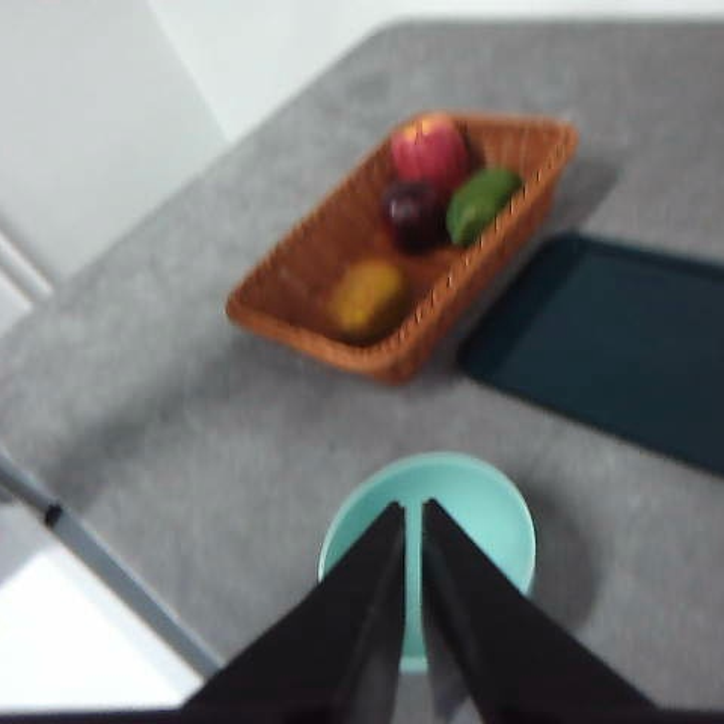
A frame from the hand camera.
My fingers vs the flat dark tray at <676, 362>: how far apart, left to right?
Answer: Compared with the fingertips, the flat dark tray at <676, 362> sits off to the side by 17.6 cm to the right.
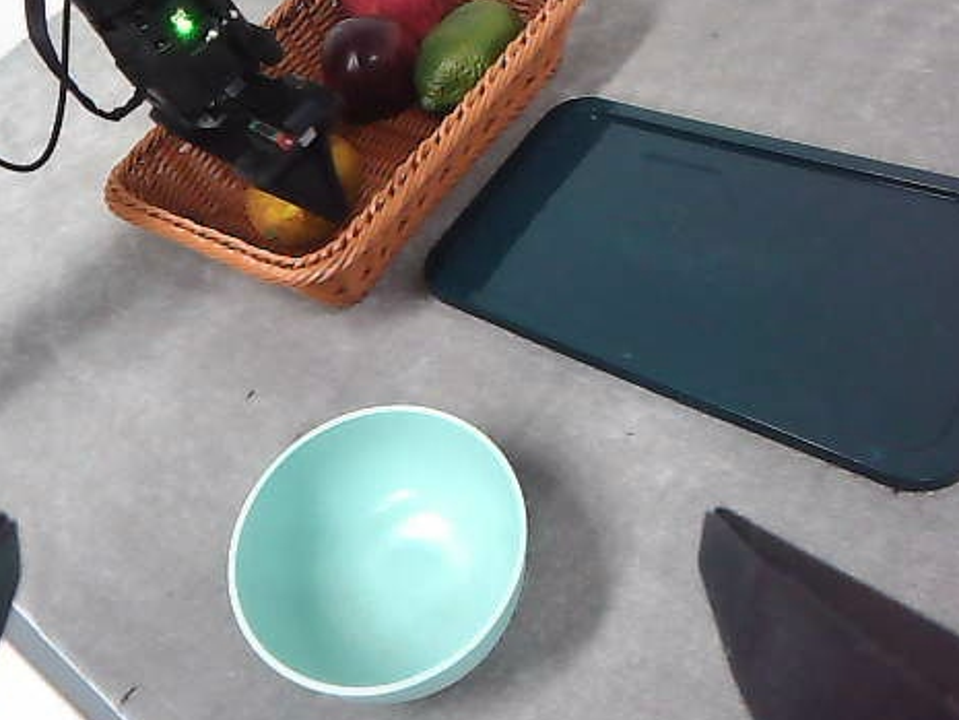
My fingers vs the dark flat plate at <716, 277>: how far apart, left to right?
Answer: Compared with the fingertips, the dark flat plate at <716, 277> sits off to the side by 17.2 cm to the right.
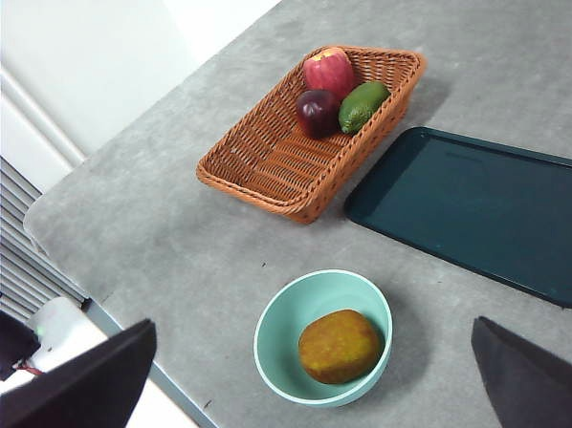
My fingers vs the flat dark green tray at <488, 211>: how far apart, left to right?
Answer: Compared with the fingertips, the flat dark green tray at <488, 211> sits off to the side by 17.9 cm to the right.
